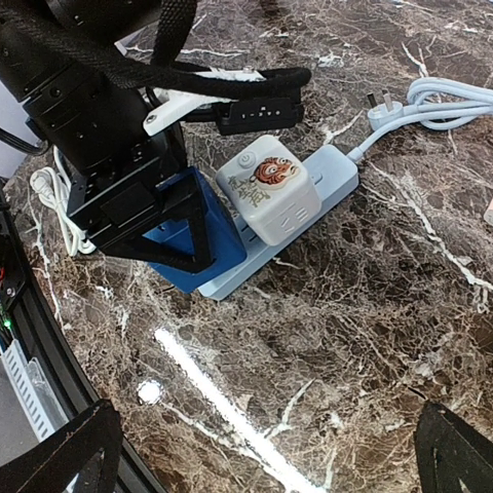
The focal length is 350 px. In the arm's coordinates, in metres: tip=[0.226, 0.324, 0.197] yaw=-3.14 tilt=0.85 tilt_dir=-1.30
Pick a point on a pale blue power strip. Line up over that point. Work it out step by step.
Pale blue power strip: at (334, 172)
Where the gripper would land: (338, 391)
Offset right in the image: about 0.009 m
Offset up in the image: about 0.181 m
Image right, in the arm's axes = (cos(yaw), sin(yaw)) = (cos(-3.14), sin(-3.14)) = (-1.000, -0.002)
Image up, in the arm's axes = (-sin(yaw), cos(yaw)) = (0.002, -1.000)
Move = offset right * image right + offset up * image up = 0.009 * (-1.000, -0.002) + 0.181 * (0.002, -1.000) = (-0.009, -0.181) m
Goal = tip + move = (0.226, 0.324) + (-0.009, -0.181) = (0.217, 0.143) m
Length of the move = sqrt((-0.009)^2 + (-0.181)^2) = 0.181 m
Lined up before the move (within 0.02 m)? 0.181 >= 0.02, so no
